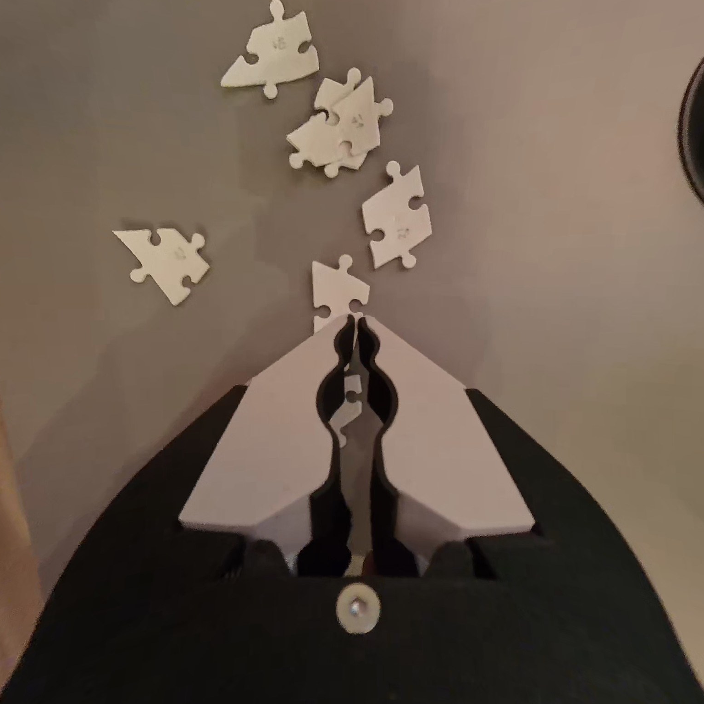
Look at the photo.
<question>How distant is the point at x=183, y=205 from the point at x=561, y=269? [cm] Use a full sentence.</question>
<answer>The distance from the point at x=561, y=269 to the point at x=183, y=205 is 16.1 cm.</answer>
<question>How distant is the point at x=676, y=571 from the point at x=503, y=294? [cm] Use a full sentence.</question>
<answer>The distance from the point at x=503, y=294 to the point at x=676, y=571 is 13.0 cm.</answer>
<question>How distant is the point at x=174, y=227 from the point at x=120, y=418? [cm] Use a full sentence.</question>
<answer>The distance from the point at x=120, y=418 to the point at x=174, y=227 is 8.9 cm.</answer>
